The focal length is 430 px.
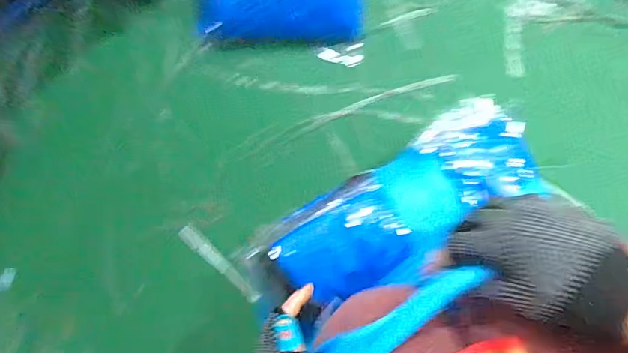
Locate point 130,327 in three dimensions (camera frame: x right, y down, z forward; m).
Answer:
(-0.309, 0.254, 0.715)

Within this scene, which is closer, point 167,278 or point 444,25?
point 444,25

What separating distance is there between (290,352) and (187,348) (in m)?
0.530

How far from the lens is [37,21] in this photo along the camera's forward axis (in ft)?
2.541

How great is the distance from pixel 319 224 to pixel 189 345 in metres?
0.519

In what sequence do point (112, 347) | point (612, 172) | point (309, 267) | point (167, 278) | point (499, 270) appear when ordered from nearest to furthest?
point (499, 270) < point (309, 267) < point (612, 172) < point (112, 347) < point (167, 278)

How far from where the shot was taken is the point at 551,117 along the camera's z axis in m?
0.601

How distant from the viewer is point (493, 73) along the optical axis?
2.016 feet

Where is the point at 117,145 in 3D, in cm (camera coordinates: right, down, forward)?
(-35.0, -5.6, 75.2)

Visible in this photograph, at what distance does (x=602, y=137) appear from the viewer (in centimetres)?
59.4

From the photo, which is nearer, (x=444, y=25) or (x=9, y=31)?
(x=444, y=25)

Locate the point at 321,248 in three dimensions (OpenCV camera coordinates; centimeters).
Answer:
(0.7, 7.1, 42.3)

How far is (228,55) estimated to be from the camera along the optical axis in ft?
2.119

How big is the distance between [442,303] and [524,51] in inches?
17.47

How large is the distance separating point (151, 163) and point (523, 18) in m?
0.649

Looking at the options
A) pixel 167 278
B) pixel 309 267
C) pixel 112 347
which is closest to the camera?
pixel 309 267

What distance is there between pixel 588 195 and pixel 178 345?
71.2 centimetres

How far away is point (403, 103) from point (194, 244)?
374mm

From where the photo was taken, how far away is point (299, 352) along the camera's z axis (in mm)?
345

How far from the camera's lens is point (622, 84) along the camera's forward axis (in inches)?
23.32

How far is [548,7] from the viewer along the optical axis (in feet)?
1.979

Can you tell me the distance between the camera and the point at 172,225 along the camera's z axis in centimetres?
80.6

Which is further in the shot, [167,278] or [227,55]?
[167,278]
